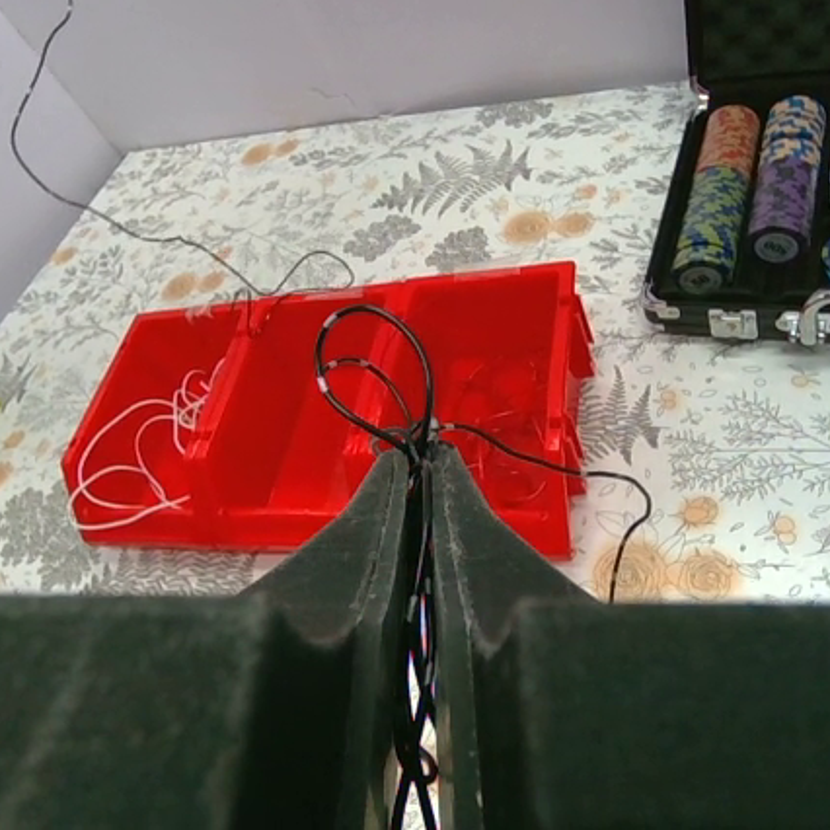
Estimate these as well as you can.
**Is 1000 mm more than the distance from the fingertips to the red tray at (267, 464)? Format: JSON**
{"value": true}

